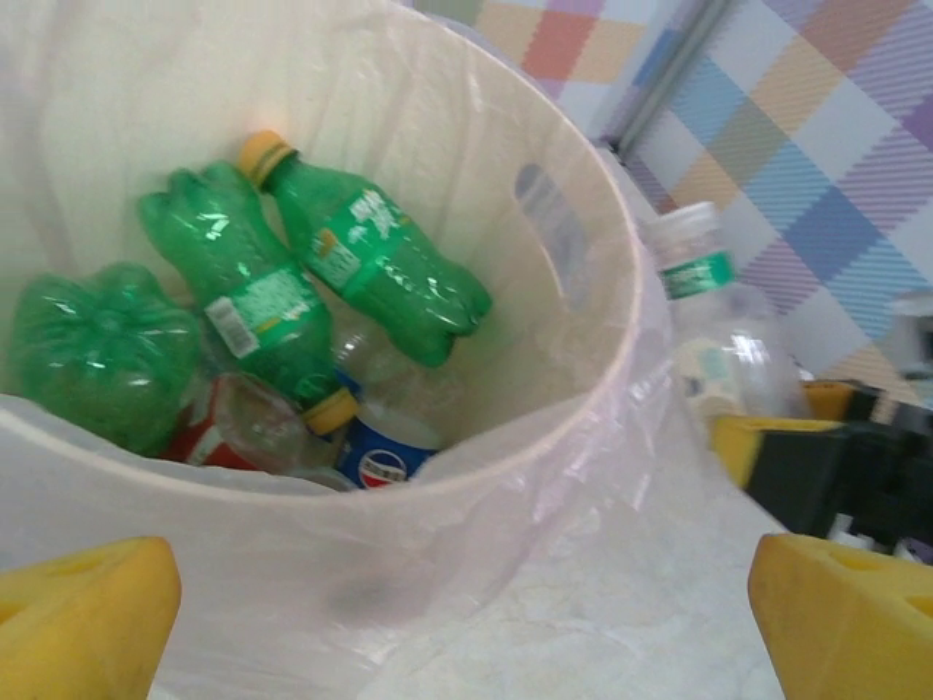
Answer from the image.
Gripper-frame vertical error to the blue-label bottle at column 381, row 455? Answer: 12.9 centimeters down
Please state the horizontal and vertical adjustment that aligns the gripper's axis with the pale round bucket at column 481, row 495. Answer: 0.5 centimeters right, then 2.3 centimeters down
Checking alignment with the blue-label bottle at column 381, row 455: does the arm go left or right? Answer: left
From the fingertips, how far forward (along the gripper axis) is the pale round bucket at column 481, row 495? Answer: about 4.5 centimeters
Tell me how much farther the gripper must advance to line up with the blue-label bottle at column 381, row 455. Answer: about 20.7 centimeters
